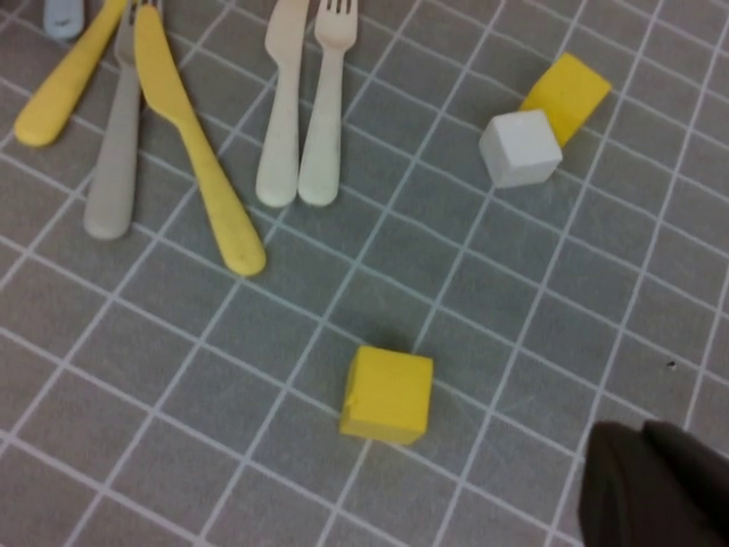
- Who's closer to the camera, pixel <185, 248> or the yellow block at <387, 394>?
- the yellow block at <387, 394>
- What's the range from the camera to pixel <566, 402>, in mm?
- 368 millimetres
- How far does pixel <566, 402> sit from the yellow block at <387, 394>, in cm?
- 11.1 centimetres
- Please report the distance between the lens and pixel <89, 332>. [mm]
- 339 millimetres
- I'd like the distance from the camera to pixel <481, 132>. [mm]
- 428 millimetres
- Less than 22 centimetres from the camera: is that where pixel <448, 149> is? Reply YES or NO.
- NO
